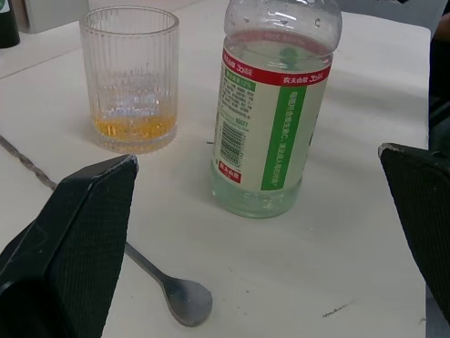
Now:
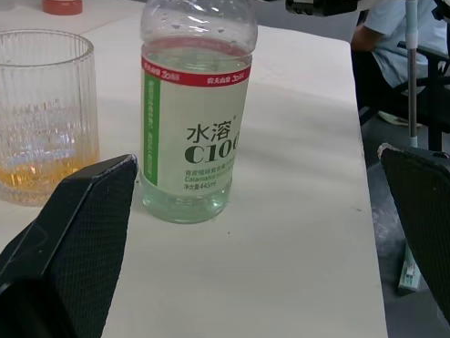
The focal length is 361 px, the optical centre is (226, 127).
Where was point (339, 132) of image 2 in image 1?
[405, 116]
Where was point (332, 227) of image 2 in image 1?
[384, 199]
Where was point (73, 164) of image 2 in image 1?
[156, 122]
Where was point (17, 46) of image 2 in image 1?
[117, 20]
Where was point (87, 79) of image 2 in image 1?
[173, 49]
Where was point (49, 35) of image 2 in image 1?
[143, 12]
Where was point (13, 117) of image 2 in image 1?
[113, 77]
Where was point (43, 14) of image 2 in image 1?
out of view
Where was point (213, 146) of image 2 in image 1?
moved
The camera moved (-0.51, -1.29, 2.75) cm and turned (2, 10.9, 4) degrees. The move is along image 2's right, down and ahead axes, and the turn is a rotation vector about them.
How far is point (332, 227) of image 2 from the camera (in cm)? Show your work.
In image 1: (384, 199)
Lens distortion: small
Without the rotation = (384, 199) rotated by (-2, -10.9, -4) degrees = (313, 199)
Shift in y = 199 - 227 = -28 px
Pixels from centre = 199 - 127 = 72 px
Depth = (focal length · move down - pixels from centre · move ahead) / shift = (361 · (-1.29) - 72 · 2.75) / (-28) = (-465.69 - 198) / (-28) = -663.69 / (-28) = 23.7 cm
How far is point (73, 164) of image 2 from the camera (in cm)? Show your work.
In image 1: (156, 122)
Lens distortion: small
Without the rotation = (156, 122) rotated by (-2, -10.9, -4) degrees = (81, 142)
Shift in y = 142 - 164 = -22 px
Pixels from centre = 142 - 127 = 15 px
Depth = (focal length · move down - pixels from centre · move ahead) / shift = (361 · (-1.29) - 15 · 2.75) / (-22) = (-465.69 - 41.25) / (-22) = -506.94 / (-22) = 23.0 cm
